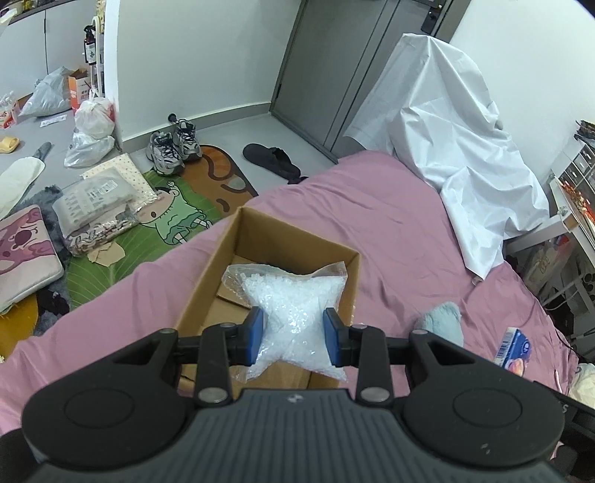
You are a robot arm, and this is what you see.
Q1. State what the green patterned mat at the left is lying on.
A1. The floor

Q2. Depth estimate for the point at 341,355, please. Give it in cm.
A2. 10.0

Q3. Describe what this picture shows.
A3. A robot gripper with blue-tipped fingers holds a clear plastic bag of white material over an open cardboard box on a pink-purple bedspread, with a door, shoes and household clutter in the background.

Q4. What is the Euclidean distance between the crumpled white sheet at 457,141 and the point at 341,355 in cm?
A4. 80.6

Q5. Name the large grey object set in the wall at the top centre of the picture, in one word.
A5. Door

